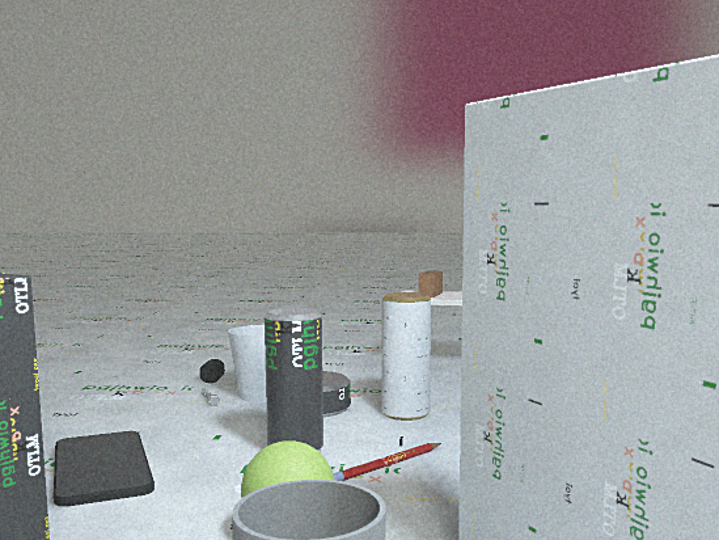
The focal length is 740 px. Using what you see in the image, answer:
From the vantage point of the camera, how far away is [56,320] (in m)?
1.481

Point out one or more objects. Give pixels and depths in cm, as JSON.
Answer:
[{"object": "pencil", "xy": [384, 462], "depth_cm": 65.1}, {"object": "phone", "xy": [101, 468], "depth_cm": 63.5}, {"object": "can", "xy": [406, 355], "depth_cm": 78.3}]

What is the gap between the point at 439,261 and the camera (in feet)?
9.233

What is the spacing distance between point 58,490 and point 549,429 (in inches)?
15.90

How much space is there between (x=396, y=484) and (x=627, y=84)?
39.4cm

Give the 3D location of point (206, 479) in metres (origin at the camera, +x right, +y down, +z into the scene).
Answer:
(-0.131, 0.179, 0.631)

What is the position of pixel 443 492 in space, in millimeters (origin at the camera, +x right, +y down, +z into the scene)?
(69, 181, 597)

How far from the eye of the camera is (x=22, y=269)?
257.6 cm

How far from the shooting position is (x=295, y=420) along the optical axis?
0.672 m

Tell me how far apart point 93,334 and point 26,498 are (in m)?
0.945

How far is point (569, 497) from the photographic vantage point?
0.378m

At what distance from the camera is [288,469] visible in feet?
1.627

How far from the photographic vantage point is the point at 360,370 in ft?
3.386

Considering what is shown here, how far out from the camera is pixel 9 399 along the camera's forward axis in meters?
0.408
